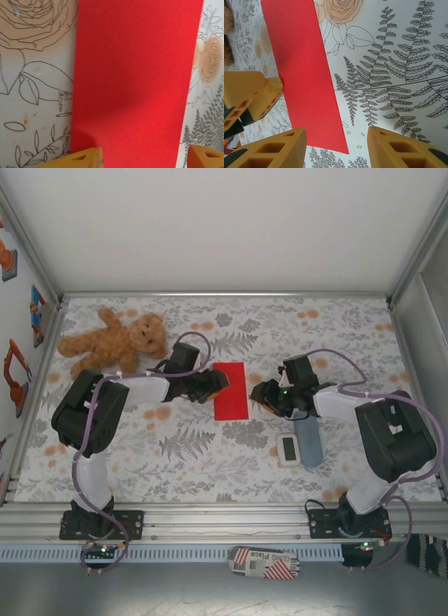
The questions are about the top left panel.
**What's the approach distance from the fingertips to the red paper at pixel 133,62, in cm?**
Roughly 3.1 cm.

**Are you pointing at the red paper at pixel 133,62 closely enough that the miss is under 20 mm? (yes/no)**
No.

